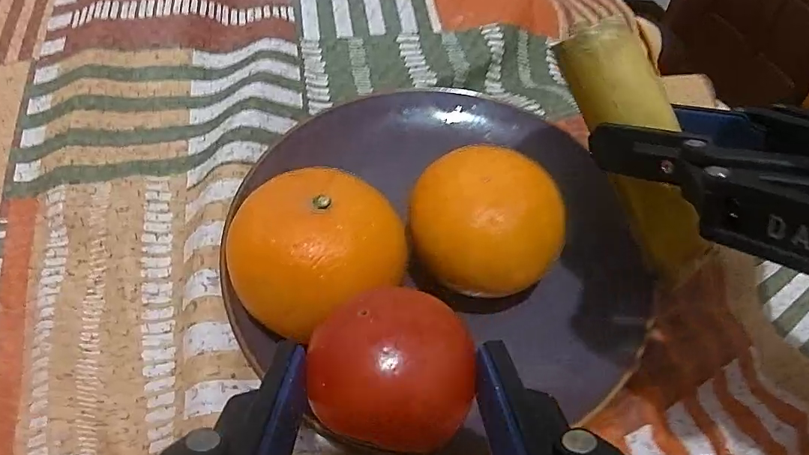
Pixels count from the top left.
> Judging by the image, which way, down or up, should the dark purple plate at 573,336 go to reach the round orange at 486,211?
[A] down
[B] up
[B]
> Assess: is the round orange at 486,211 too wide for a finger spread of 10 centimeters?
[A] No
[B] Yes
[A]
